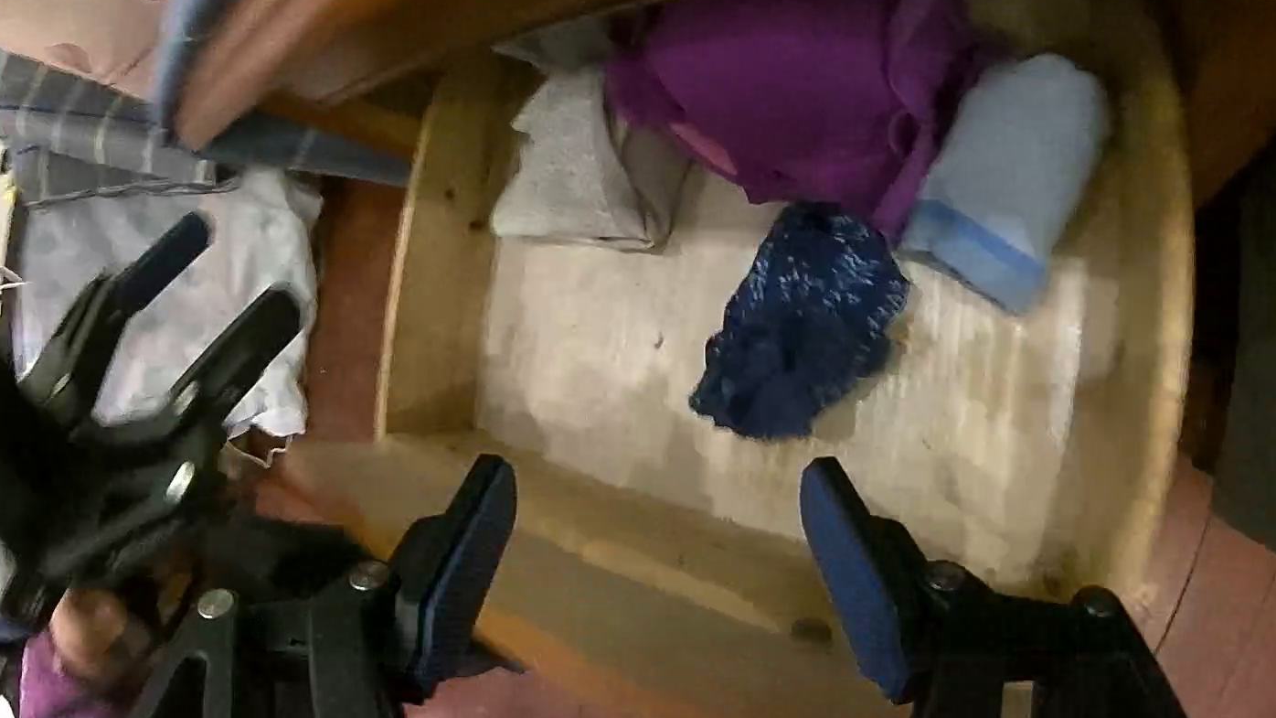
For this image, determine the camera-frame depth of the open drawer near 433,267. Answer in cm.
31.4 centimeters
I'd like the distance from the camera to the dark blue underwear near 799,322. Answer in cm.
20.5 centimeters
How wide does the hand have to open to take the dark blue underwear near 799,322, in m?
0.065 meters
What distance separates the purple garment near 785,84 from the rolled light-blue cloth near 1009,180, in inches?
3.5 inches
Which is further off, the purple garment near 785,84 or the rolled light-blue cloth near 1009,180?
the purple garment
